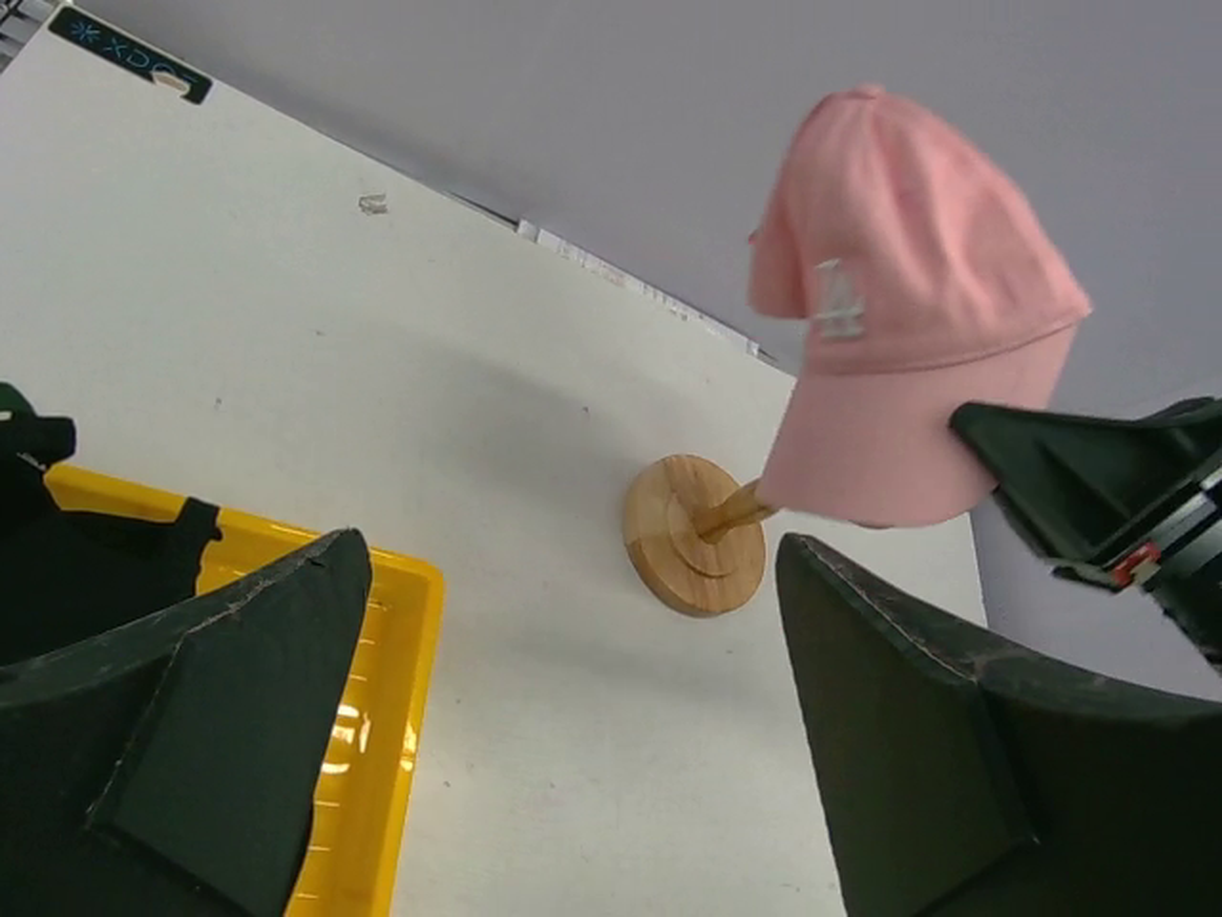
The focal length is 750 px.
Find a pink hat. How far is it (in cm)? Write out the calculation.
Position in the image: (898, 239)
Opposite edges: (818, 513), (974, 147)
Apparent size = √((974 − 818)² + (513 − 147)²) = 398 px
Physical size ≈ 18.6 cm
Depth = focal length × physical size / apparent size = 750 × 18.6 / 398 = 35.1 cm
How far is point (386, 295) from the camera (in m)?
0.643
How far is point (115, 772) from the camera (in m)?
0.074
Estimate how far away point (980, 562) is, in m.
1.010
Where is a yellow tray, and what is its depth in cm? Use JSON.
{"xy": [363, 788], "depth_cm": 46.4}
